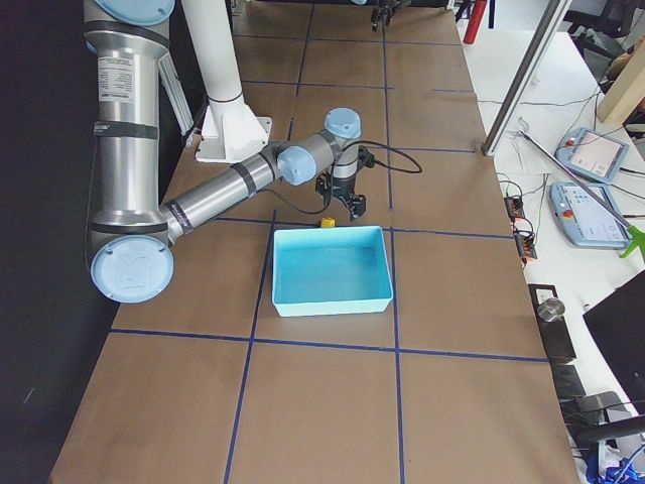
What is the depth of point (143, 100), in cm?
56.9
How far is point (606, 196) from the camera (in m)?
1.429
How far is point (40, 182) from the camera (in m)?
0.842
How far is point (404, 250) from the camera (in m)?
1.193
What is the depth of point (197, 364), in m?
0.985
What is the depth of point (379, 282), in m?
1.118
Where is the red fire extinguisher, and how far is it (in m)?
(470, 35), 2.091 m
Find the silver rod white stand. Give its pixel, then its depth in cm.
(635, 237), 125.5 cm
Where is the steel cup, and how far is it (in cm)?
(550, 310), 108.3 cm
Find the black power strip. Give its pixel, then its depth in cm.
(524, 241), 128.8 cm
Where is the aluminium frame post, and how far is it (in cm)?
(553, 15), 101.8 cm
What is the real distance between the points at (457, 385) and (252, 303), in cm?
59.6
